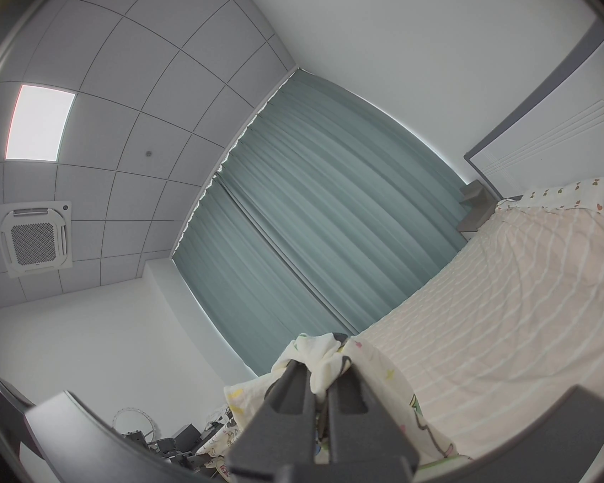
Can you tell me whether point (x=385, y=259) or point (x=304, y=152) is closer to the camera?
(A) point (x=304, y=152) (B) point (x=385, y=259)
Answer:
B
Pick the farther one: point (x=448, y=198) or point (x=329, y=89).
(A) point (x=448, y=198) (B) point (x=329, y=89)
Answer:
B
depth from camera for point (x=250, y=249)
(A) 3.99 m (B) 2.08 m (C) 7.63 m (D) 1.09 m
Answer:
B
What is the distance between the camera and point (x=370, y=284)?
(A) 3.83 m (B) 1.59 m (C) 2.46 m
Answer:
B
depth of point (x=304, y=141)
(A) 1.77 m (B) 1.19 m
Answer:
A
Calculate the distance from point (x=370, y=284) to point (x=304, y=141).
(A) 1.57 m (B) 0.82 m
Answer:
A
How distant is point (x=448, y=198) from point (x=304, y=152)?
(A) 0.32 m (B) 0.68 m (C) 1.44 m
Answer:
C
